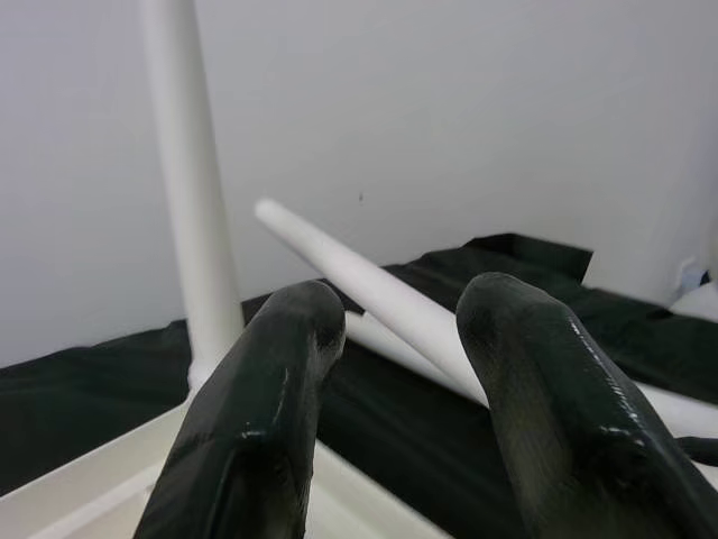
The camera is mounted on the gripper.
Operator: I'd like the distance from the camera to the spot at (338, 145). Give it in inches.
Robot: 20.2 in
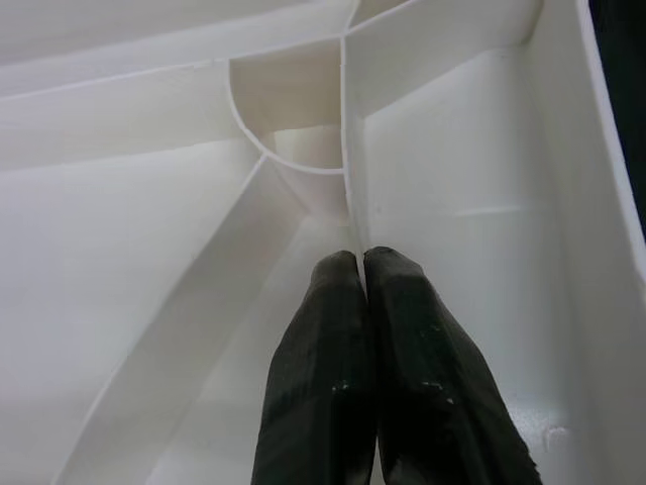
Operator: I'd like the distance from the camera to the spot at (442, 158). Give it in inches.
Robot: 4.8 in
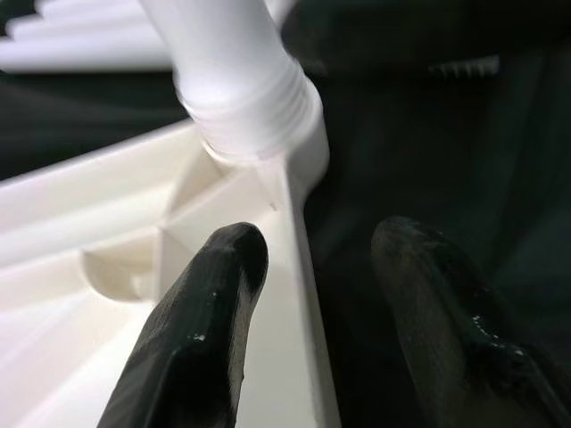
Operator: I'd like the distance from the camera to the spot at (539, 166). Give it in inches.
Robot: 5.3 in
